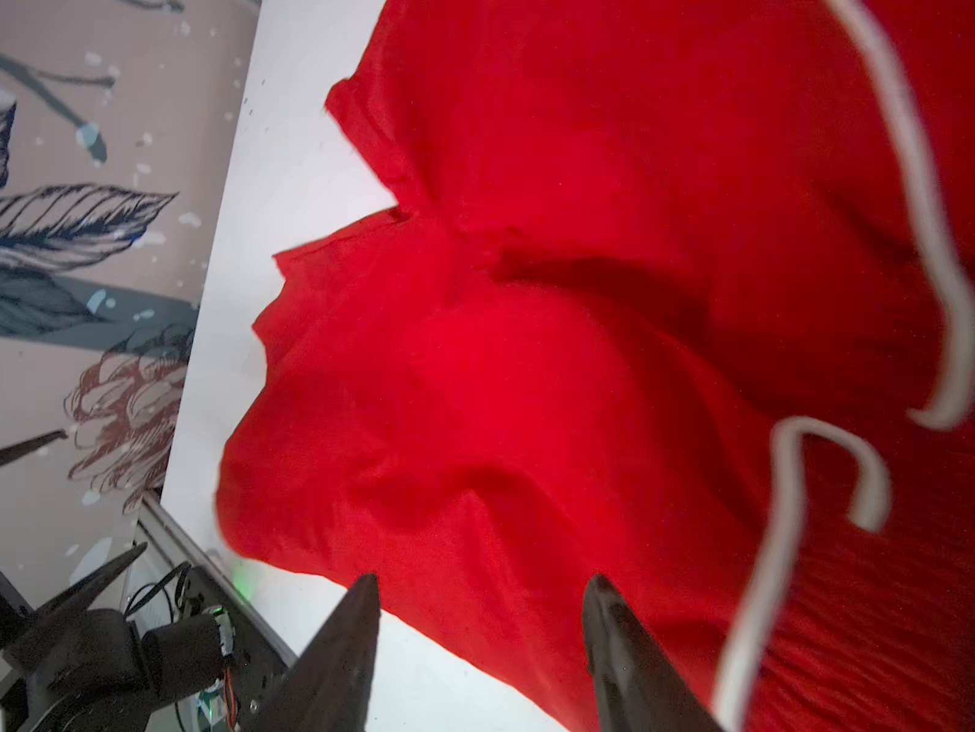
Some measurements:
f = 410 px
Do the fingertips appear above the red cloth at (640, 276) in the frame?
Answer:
no
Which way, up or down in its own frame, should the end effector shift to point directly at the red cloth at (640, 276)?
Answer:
up
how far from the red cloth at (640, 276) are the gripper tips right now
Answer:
6.7 inches
